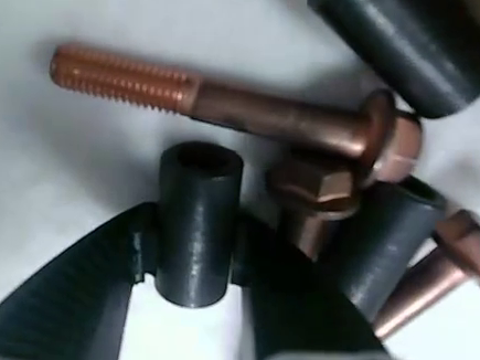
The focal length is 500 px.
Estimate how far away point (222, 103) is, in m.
0.09
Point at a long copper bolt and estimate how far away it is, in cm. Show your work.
Position in the image: (380, 136)
Edges: (97, 48), (418, 151)
Size in the image = √((418 − 97)² + (151 − 48)²) = 337 px
Actual size ≈ 6.3 cm
Depth = focal length × actual size / size in the image = 500 × 6.3 / 337 = 9.3 cm
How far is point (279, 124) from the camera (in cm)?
9.2
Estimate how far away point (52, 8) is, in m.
0.09
